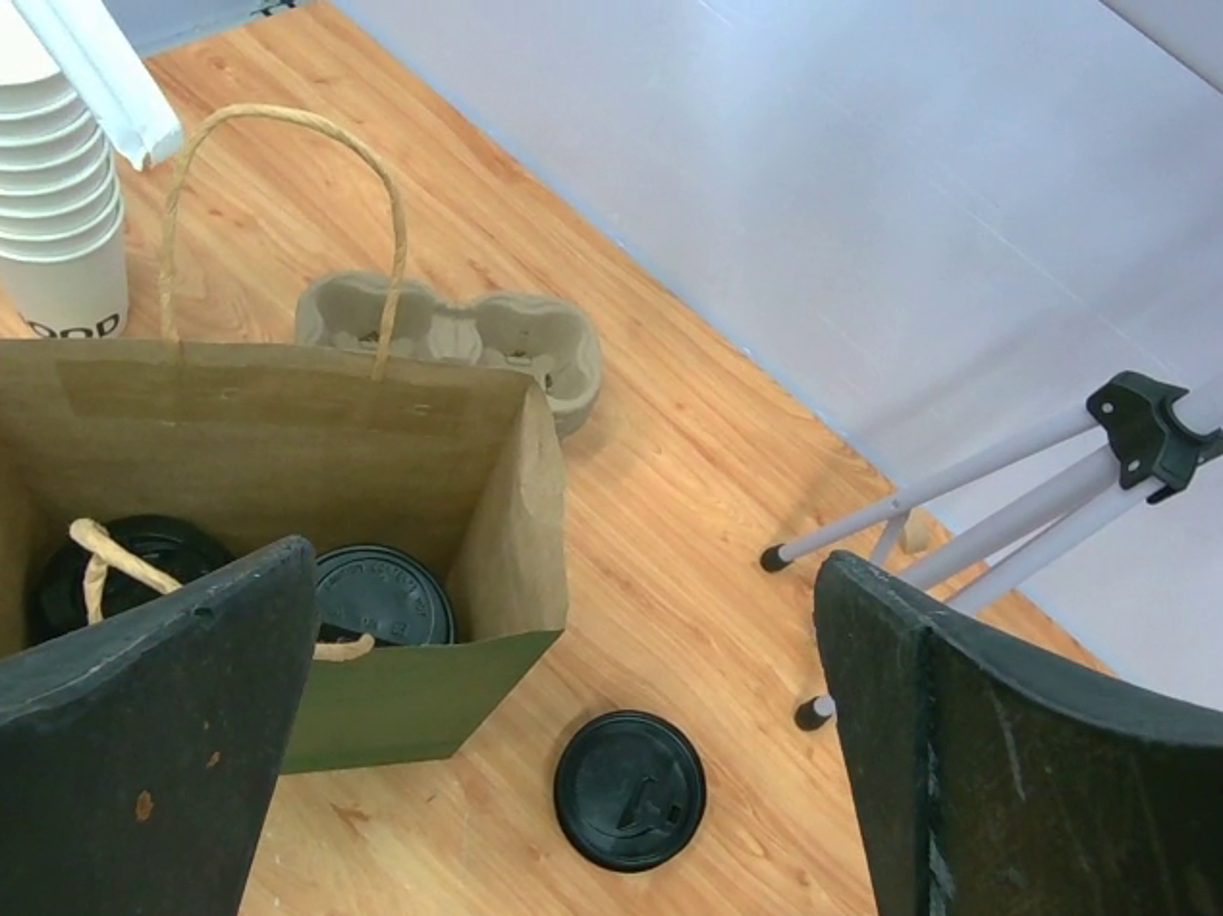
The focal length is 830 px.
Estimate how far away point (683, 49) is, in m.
0.630
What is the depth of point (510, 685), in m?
0.357
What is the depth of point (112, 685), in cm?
8.7
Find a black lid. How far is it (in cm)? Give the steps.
Position in the image: (631, 785)
Endpoints: (574, 736), (683, 845)
Span in pixels = √((683 − 574)² + (845 − 736)²) = 154 px
Actual span ≈ 9.2 cm
Depth = focal length × actual span / span in pixels = 830 × 9.2 / 154 = 49.6 cm
